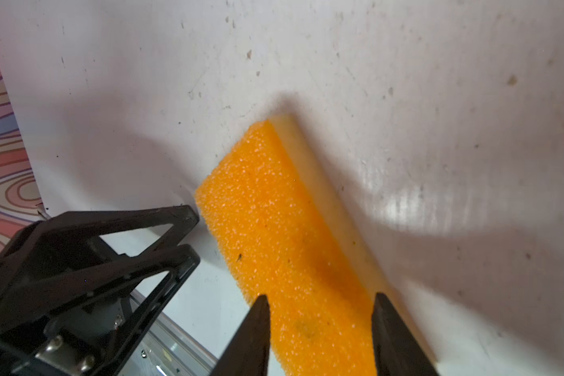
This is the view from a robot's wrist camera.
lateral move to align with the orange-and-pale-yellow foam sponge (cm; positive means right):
-0.7
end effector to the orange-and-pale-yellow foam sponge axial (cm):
2.2
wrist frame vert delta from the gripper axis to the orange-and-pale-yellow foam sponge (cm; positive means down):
-0.4
